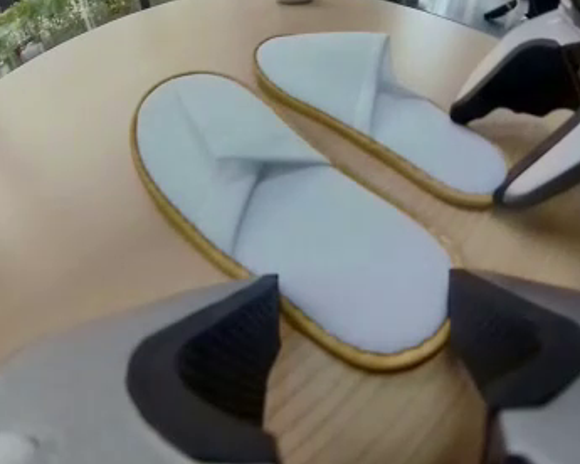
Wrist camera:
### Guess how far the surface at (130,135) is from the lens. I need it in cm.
The camera is 18.6 cm from the surface at (130,135).

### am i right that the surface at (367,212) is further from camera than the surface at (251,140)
Nope.

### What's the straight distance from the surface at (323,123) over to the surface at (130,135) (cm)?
roughly 15.5 cm

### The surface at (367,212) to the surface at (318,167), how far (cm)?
approx 4.3 cm

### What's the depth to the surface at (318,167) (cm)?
The depth is 15.1 cm.

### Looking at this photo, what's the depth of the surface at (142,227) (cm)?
Around 14.5 cm.

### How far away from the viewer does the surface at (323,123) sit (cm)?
Its depth is about 17.0 cm.

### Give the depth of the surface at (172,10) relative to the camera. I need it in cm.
Roughly 40.7 cm.

